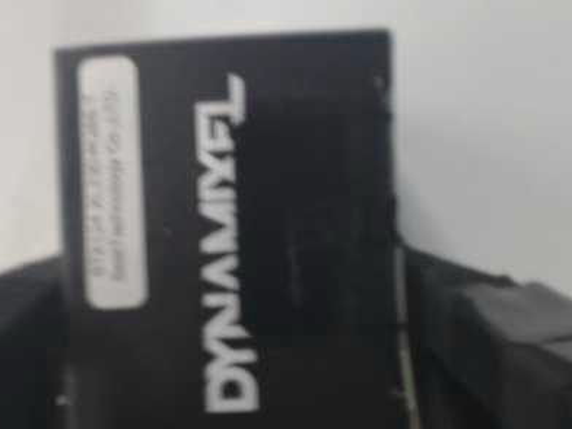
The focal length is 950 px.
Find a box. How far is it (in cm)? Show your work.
Location: (237, 324)
Endpoints: (65, 253), (396, 238)
Size in the image = sqrt((396 - 65)^2 + (253 - 238)^2) = 331 px
True size: about 4.6 cm
Depth = focal length * true size / size in the image = 950 * 4.6 / 331 = 13.2 cm
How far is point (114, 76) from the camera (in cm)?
13.3
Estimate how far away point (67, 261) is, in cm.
13.3
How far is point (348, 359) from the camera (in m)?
0.130
